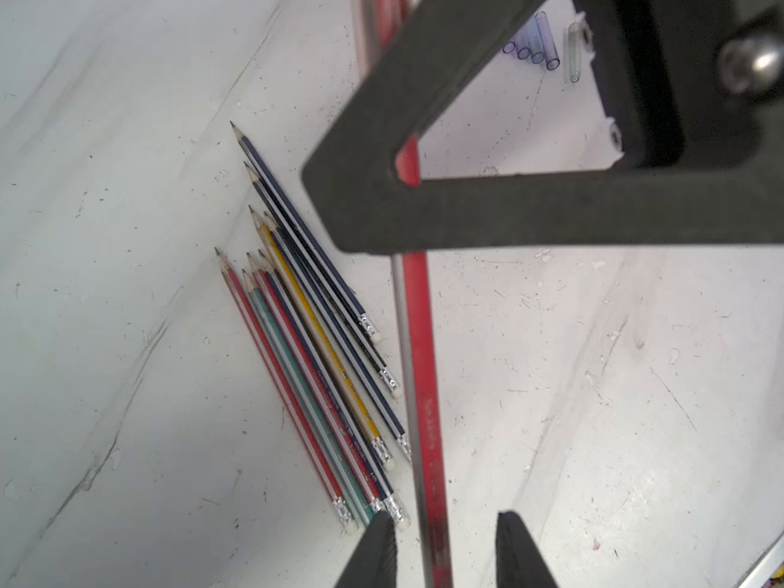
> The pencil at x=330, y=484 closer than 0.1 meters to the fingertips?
no
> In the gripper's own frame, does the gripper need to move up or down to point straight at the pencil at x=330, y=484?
down
